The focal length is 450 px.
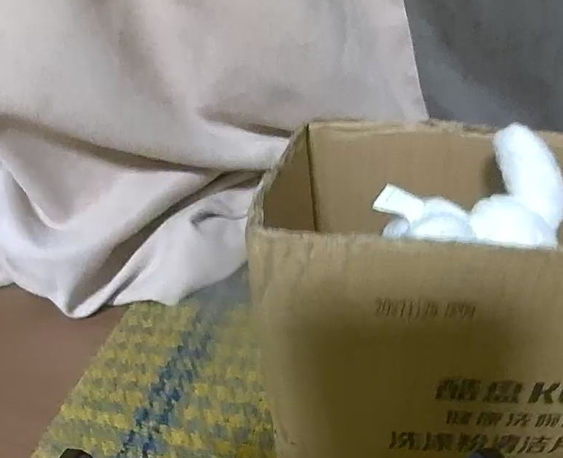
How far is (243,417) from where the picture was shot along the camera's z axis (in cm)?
25.7

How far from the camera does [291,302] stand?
5.75 inches

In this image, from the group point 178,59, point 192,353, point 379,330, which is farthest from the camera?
point 178,59

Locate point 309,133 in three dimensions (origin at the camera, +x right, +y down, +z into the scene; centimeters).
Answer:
(1.6, -5.8, 26.5)

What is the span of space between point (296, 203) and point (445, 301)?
107mm

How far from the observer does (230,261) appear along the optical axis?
0.399 meters

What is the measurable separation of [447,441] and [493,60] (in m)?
0.310

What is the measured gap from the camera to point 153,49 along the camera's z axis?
1.147 ft

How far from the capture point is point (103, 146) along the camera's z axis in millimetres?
340

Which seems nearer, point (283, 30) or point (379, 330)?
point (379, 330)

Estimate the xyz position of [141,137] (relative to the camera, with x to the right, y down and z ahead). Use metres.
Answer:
(-0.111, -0.078, 0.347)

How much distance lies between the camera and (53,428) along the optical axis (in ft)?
0.850

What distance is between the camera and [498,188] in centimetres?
25.4

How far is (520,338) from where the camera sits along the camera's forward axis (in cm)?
13.2

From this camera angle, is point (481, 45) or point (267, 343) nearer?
point (267, 343)

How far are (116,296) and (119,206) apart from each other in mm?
82

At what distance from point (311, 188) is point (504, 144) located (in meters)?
0.117

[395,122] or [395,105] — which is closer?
[395,122]

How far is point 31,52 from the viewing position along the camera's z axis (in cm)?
27.5

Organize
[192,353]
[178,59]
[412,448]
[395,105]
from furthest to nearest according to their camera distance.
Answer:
[395,105], [178,59], [192,353], [412,448]

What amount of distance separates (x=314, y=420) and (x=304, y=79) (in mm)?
266

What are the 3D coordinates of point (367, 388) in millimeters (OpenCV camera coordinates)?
(33, 59, 158)
